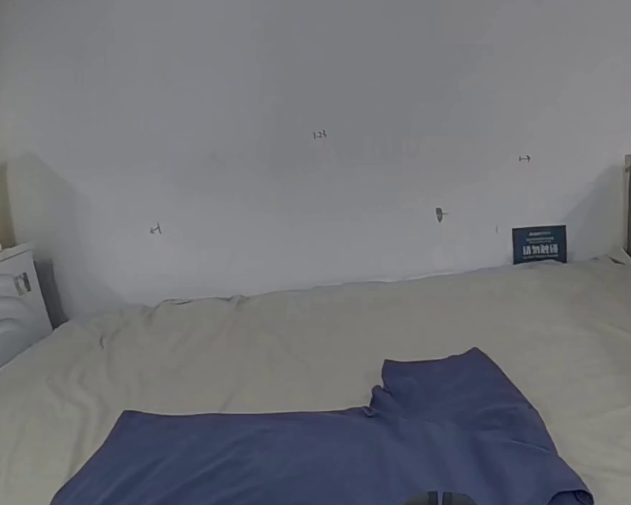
Estimate the camera's range to the shirt located at (243, 482). No need to be exact.
Answer:
~426 mm.
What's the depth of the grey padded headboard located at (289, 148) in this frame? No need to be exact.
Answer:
Not in view.
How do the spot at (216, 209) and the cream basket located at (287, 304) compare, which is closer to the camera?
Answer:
No cream basket in view.
